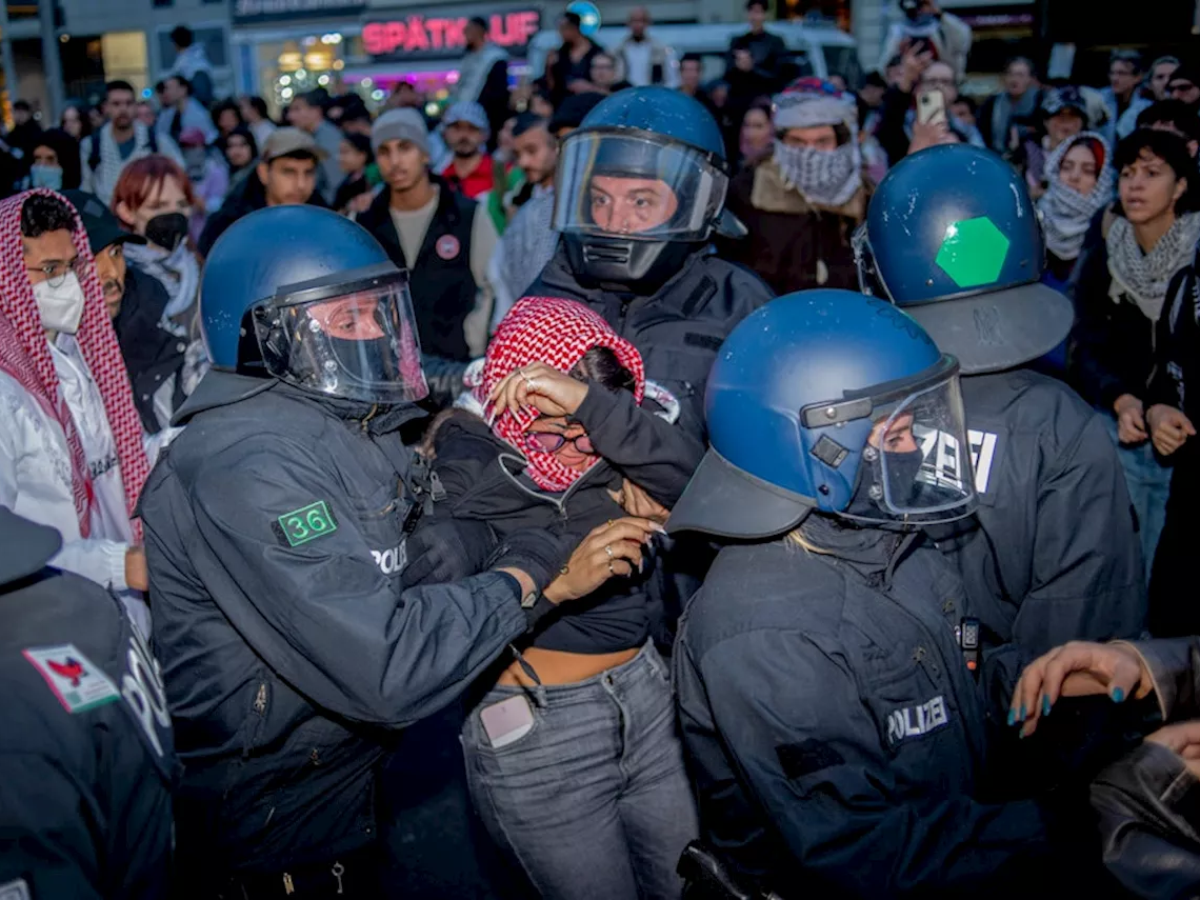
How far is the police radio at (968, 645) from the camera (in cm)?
226.8
